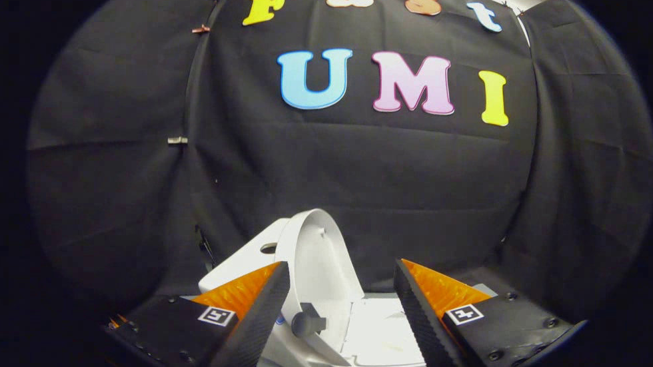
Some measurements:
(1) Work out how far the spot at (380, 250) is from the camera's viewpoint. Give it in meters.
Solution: 1.029 meters.
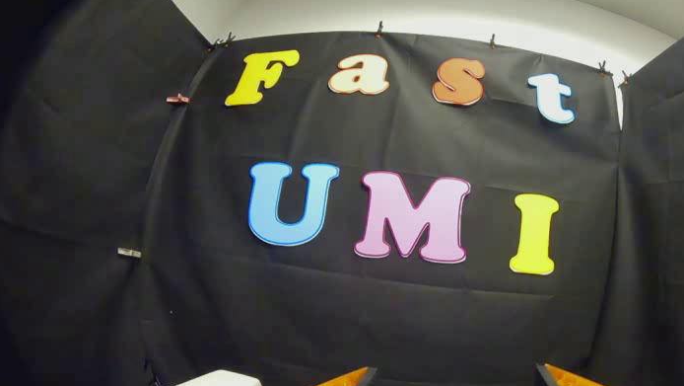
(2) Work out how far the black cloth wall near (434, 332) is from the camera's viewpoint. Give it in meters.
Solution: 0.885 meters.
